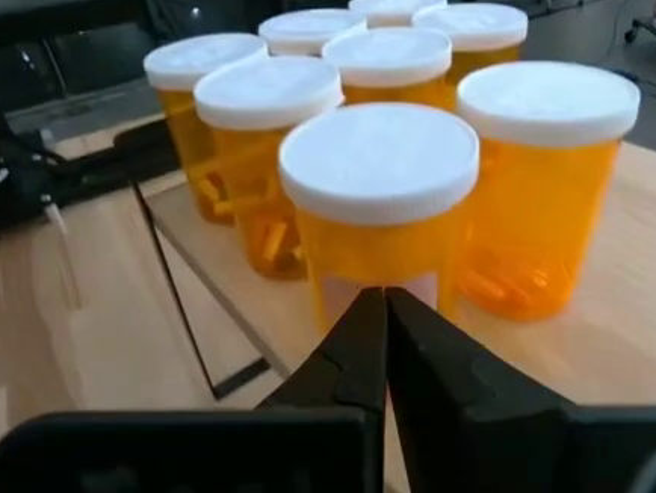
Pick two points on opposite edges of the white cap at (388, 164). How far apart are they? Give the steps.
True span ≈ 4.2 cm
Edge pixels: (280, 164), (478, 164)
Span in the image = 478 - 280 = 198 px
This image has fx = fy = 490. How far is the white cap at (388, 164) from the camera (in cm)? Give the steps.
Distance = focal length · true span / span in the image = 490 · 4.2 / 198 = 10.4 cm
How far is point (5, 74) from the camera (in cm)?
298.2
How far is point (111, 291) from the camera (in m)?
0.395
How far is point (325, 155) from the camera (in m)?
0.110
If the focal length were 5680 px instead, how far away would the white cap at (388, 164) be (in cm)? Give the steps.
Distance = focal length · true span / span in the image = 5680 · 4.2 / 198 = 120.5 cm
